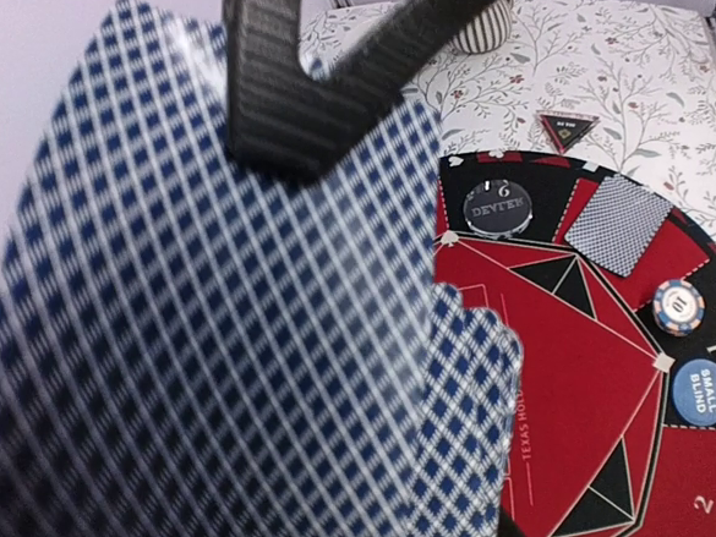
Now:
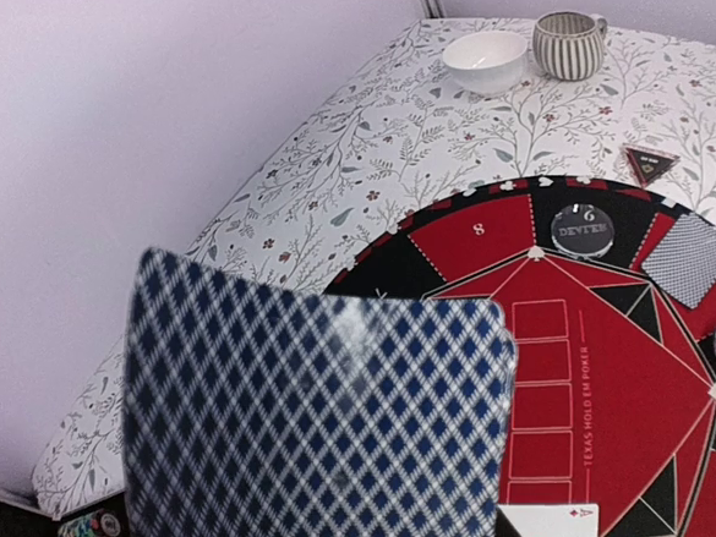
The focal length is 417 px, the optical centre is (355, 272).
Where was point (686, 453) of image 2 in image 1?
[635, 433]
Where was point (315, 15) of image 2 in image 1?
[213, 20]
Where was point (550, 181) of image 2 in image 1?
[460, 160]
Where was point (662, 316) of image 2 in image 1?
[593, 288]
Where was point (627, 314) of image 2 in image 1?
[553, 292]
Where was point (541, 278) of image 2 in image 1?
[457, 264]
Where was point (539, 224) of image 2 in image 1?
[450, 207]
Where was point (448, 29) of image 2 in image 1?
[354, 17]
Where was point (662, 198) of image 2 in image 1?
[583, 163]
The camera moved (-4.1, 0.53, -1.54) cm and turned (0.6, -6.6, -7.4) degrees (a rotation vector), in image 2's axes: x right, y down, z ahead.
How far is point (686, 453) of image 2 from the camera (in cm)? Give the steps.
Match in image 1: (635, 433)
Lens distortion: too large to triangulate
Depth: about 21.2 cm
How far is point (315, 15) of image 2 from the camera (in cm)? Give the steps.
Match in image 1: (213, 20)
Lens distortion: too large to triangulate
Depth: about 60.0 cm
